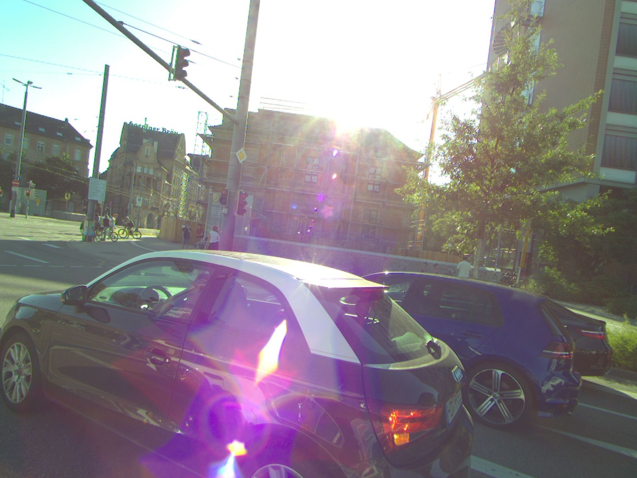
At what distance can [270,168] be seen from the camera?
37.7 metres

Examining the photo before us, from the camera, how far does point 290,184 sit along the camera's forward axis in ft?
119

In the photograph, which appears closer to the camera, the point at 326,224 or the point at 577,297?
the point at 577,297

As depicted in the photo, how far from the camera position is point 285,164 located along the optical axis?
3746 centimetres

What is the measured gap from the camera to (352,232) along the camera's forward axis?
38429mm

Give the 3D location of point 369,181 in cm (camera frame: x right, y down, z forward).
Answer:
(480, -525, 3809)

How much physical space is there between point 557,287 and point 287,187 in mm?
23083

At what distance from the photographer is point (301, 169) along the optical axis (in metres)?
36.4

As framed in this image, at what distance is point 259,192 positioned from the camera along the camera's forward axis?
38147 millimetres

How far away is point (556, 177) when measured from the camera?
8.64 meters

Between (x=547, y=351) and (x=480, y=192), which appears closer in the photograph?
(x=547, y=351)

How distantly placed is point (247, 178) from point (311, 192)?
6.52m

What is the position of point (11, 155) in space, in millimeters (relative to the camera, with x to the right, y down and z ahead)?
(-54468, -14338, 67886)

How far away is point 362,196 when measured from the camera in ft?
126

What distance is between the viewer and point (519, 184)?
8.92m

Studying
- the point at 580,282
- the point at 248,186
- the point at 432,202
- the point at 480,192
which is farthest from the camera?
the point at 248,186

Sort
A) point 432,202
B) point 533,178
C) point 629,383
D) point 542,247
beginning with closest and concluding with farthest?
point 629,383
point 533,178
point 432,202
point 542,247

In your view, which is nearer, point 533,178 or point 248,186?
point 533,178

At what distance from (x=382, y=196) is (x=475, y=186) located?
2831cm

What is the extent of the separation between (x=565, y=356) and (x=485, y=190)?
582 cm

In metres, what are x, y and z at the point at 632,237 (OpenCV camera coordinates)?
(17.44, -0.08, 22.65)

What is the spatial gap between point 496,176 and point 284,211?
28605 millimetres

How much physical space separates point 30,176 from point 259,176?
55.8m
